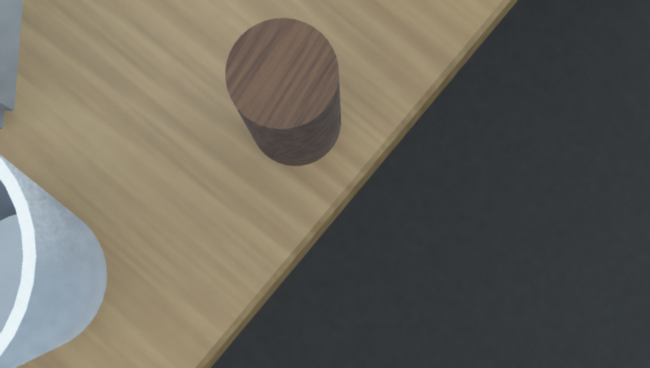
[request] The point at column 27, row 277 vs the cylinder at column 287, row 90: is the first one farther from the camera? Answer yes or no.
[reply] No
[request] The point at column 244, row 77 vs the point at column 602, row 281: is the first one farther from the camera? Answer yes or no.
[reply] No
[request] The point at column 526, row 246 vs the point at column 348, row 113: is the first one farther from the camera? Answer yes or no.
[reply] Yes
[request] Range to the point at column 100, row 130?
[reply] ~334 millimetres
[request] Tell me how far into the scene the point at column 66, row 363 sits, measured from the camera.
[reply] ~323 millimetres
